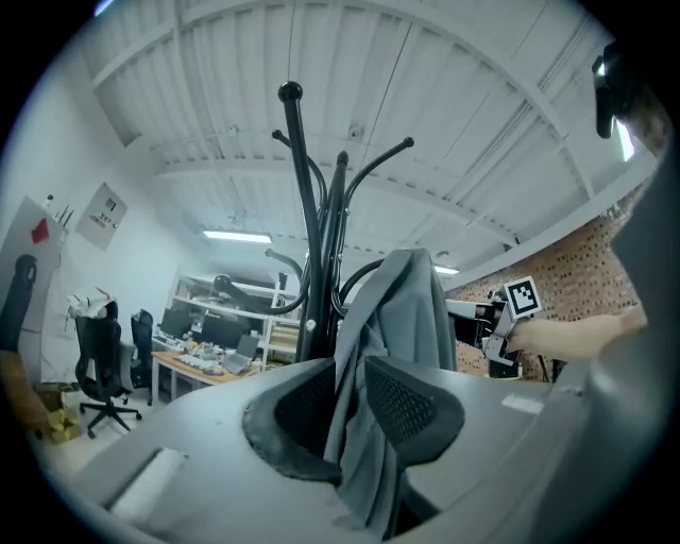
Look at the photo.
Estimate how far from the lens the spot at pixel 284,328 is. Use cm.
223.9 cm
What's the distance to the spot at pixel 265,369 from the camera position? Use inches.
76.3 in
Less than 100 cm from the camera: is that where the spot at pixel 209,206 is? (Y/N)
N
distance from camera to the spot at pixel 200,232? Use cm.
258.3 cm
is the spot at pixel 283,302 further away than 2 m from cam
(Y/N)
Y
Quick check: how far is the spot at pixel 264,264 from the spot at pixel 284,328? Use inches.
64.7 in
